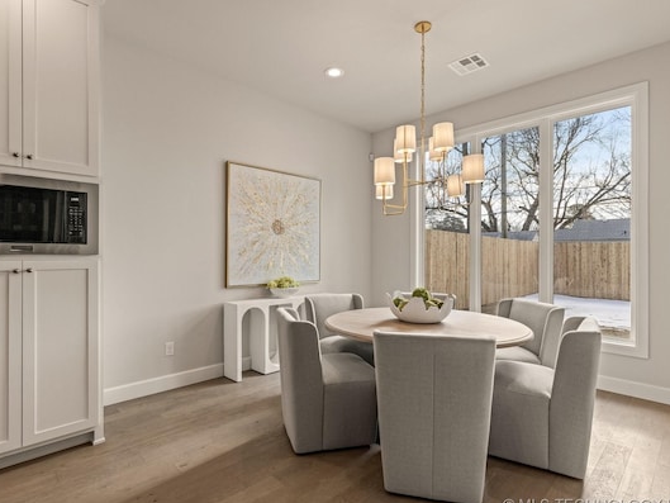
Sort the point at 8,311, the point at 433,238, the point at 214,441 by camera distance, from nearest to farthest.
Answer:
the point at 8,311 → the point at 214,441 → the point at 433,238

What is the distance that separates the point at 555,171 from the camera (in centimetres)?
372

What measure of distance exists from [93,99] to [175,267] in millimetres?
1456

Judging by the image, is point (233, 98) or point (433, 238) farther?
point (433, 238)

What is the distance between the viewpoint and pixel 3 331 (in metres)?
1.96

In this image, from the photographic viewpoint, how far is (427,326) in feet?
7.83

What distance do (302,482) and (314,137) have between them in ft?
11.5

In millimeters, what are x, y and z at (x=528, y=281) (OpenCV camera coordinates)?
(1908, 299, 3866)

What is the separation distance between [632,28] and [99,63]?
362 cm

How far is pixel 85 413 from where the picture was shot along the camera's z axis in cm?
224

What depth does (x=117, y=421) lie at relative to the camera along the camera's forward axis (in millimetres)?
2605

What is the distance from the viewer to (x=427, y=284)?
4.69 meters

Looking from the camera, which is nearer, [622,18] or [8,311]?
[8,311]

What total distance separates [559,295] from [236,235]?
3.09 metres

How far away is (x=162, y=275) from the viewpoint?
3208mm

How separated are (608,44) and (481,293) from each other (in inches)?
95.4

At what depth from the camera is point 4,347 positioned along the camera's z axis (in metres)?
1.96

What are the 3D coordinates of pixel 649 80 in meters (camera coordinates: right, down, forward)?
(2.49, -1.36, 3.12)

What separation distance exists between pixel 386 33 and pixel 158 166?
207cm

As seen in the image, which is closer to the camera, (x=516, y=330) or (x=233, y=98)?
(x=516, y=330)

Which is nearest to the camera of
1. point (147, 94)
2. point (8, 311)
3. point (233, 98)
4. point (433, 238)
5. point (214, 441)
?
point (8, 311)

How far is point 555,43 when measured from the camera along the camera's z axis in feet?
9.90

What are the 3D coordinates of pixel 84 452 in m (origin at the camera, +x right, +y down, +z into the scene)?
(-1.43, 1.15, 2.20)
